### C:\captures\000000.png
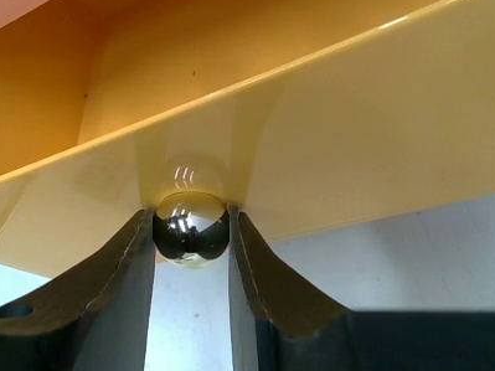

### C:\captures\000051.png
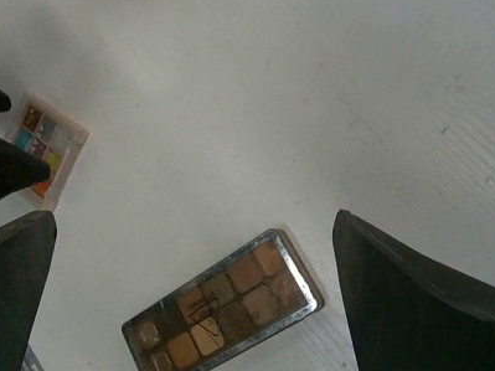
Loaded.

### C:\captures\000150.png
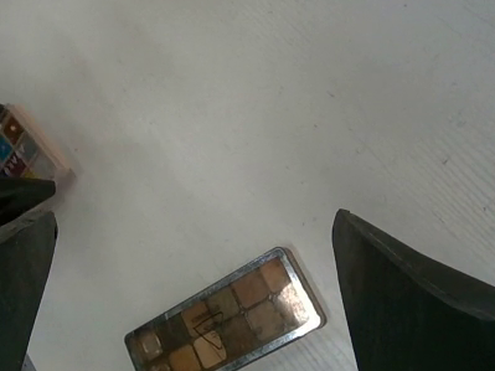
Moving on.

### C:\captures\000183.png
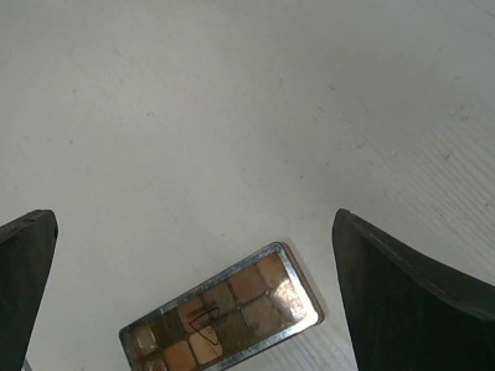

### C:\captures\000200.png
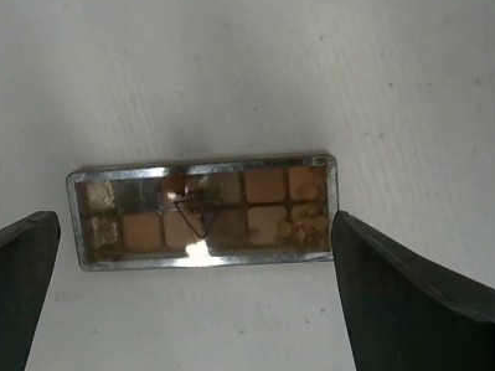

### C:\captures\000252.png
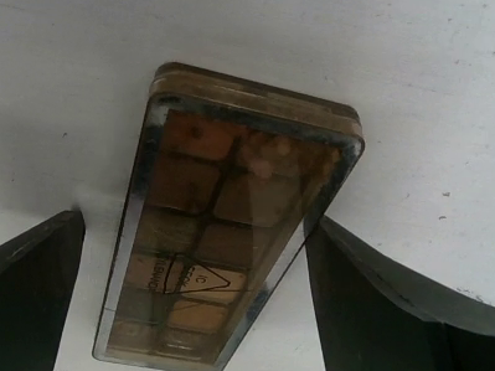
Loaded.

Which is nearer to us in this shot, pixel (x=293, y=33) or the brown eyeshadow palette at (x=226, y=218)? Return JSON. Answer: {"estimate": "pixel (x=293, y=33)"}
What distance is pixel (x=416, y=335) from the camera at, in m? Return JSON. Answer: {"estimate_m": 0.072}
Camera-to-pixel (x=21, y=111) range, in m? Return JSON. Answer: {"estimate_m": 0.117}
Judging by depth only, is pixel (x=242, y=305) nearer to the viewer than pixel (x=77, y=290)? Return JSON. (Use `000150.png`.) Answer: {"estimate": true}
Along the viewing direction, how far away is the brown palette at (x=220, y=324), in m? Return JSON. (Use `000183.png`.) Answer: {"estimate_m": 0.303}
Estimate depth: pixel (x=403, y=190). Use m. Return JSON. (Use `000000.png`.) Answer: {"estimate_m": 0.139}
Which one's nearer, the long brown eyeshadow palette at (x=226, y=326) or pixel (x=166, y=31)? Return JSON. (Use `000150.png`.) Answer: {"estimate": "long brown eyeshadow palette at (x=226, y=326)"}
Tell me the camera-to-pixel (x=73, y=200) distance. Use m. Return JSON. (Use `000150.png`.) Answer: {"estimate_m": 0.372}
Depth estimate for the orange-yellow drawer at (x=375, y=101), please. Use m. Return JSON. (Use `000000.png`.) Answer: {"estimate_m": 0.106}
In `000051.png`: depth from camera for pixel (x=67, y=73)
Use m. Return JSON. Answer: {"estimate_m": 0.368}
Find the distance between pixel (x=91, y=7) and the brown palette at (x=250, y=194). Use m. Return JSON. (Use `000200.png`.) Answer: {"estimate_m": 0.115}
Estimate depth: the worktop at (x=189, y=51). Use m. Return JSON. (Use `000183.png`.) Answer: {"estimate_m": 0.341}
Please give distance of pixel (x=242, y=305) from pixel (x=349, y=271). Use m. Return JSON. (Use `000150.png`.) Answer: {"estimate_m": 0.176}
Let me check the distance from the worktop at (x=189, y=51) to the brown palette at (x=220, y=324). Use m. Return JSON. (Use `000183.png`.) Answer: {"estimate_m": 0.187}
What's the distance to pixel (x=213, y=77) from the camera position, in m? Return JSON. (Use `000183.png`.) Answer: {"estimate_m": 0.331}
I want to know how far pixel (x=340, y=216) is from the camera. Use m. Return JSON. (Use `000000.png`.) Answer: {"estimate_m": 0.149}
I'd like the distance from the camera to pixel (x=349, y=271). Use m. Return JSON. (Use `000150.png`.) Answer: {"estimate_m": 0.139}
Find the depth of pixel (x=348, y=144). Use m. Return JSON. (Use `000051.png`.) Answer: {"estimate_m": 0.277}
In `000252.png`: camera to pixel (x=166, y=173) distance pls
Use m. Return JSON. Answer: {"estimate_m": 0.121}
